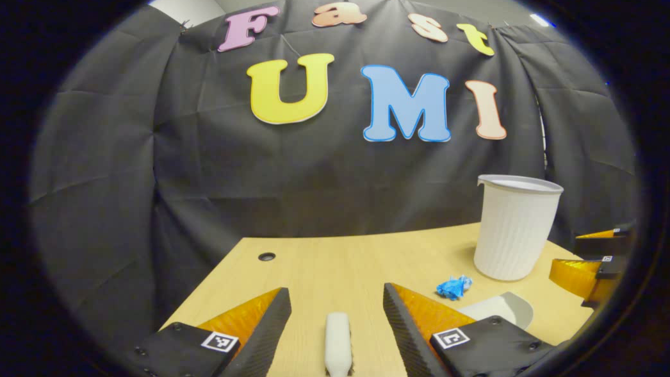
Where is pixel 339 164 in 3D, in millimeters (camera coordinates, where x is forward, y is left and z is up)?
(744, -18, 100)

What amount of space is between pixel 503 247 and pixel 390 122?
60.2 centimetres

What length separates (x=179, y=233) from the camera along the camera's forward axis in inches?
28.86

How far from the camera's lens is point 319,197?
0.76 meters

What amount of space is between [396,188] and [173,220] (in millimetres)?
1001

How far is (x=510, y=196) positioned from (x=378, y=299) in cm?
41.9

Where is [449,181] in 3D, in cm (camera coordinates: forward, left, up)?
(76.7, -48.0, 3.5)

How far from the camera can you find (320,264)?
1.931 ft

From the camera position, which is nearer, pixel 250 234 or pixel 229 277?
pixel 229 277

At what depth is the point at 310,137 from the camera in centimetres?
72.2

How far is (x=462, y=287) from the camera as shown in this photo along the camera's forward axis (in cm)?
36.5

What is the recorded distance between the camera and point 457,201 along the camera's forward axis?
30.90 inches

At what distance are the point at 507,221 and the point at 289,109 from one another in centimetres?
78.1

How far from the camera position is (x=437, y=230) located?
78.4cm

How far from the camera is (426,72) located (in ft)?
2.25

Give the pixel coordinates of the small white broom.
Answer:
(338,352)

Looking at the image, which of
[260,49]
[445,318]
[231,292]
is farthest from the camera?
[260,49]

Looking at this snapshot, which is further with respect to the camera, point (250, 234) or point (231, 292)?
point (250, 234)
